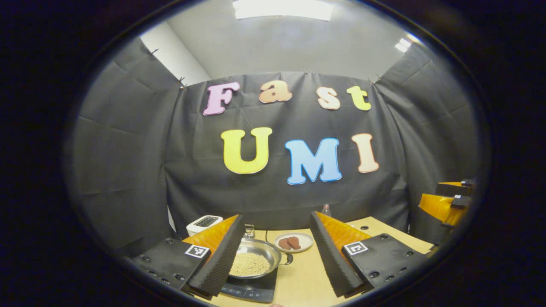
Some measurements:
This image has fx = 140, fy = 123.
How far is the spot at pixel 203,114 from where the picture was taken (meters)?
That's 0.96m.
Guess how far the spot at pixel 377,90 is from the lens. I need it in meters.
It's about 0.89m away.
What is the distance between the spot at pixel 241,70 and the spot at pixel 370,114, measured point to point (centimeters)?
Somewhere around 251cm.
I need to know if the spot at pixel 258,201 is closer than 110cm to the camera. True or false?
true
